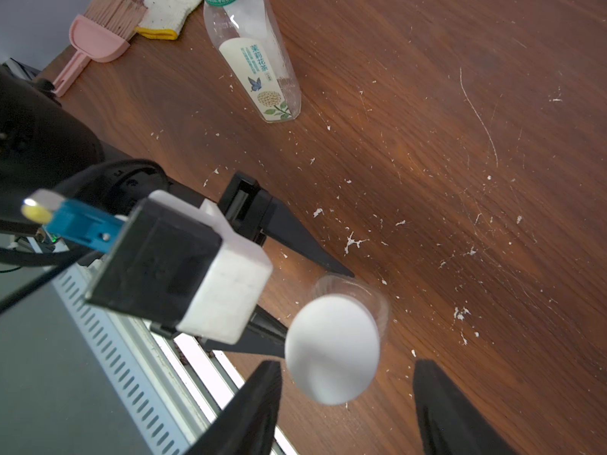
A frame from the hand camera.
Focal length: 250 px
Query: Need the left-right offset of the small round white plastic cap wrt the fingertips.
Result: 8 mm left, more or less.
Query: In this wrist-cam shot, is the labelled bottle at (241, 24) on the left or the right side of the fingers?
Result: Left for the labelled bottle at (241, 24).
Query: Determine if the end effector, advanced 400 mm along its pointing direction, would still be short of the labelled bottle at (241, 24).
Result: No
Query: Give the up/down error between the gripper's forward axis and the labelled bottle at (241, 24), measured in the wrist camera view.
Result: Should be 142 mm up.
Query: please estimate depth for the small round white plastic cap
Result: The small round white plastic cap sits about 102 mm away.
